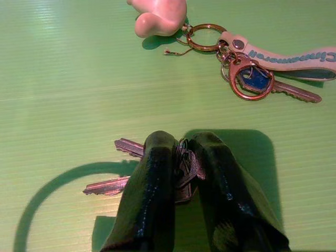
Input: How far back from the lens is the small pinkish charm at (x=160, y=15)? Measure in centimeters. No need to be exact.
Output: 12 cm
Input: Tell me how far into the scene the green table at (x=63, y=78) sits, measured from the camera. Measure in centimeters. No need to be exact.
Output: 13 cm
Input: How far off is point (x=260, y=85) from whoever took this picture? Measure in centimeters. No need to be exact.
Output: 12 cm
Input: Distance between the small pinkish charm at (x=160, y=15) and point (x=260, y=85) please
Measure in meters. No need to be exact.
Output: 0.07 m
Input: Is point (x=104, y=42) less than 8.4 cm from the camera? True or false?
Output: false
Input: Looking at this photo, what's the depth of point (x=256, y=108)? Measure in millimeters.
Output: 118 mm
